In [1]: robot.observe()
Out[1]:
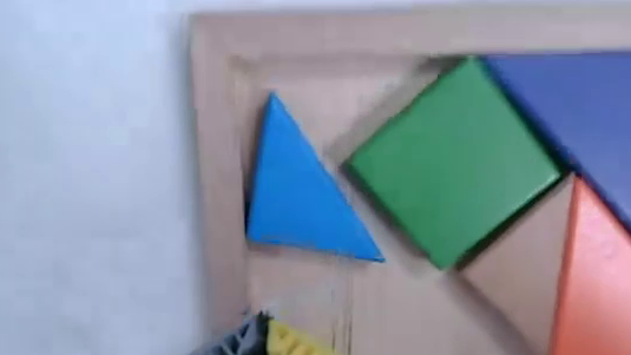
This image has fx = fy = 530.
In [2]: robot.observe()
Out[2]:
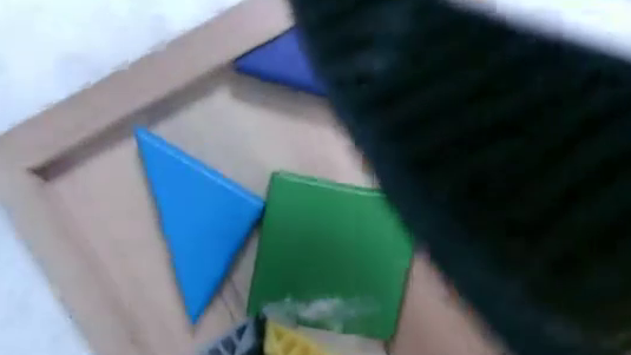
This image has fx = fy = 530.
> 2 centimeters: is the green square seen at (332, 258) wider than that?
yes
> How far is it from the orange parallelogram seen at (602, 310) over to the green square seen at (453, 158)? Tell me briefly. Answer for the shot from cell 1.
Estimated: 5.3 centimeters.
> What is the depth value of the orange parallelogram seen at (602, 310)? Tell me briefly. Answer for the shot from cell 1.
Roughly 13.0 centimeters.
